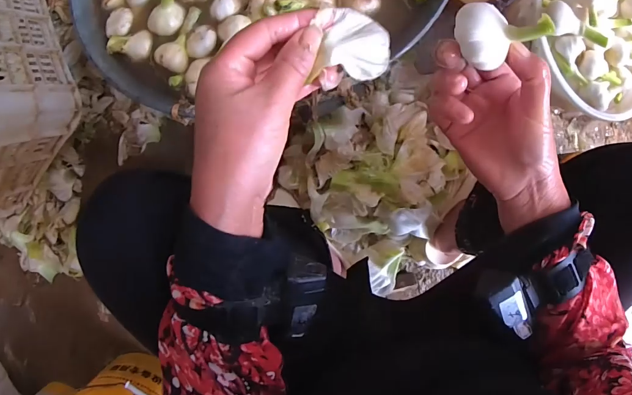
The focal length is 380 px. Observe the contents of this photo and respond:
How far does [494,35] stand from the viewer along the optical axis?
206 millimetres

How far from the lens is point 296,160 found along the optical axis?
58.1 centimetres

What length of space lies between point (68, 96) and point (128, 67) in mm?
150

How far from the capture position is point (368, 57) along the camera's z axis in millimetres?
234

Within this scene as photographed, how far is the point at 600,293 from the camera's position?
0.787 ft

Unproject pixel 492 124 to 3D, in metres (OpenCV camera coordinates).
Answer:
(0.139, -0.058, 0.270)

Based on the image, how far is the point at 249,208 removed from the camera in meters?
0.23

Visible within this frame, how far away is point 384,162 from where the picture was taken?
556 mm

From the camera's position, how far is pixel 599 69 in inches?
16.02

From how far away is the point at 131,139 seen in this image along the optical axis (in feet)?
2.15

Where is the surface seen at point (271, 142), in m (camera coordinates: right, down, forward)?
(-0.026, -0.032, 0.218)

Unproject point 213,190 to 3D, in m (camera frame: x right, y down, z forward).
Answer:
(-0.059, -0.003, 0.209)

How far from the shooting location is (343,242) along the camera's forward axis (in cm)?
63.6
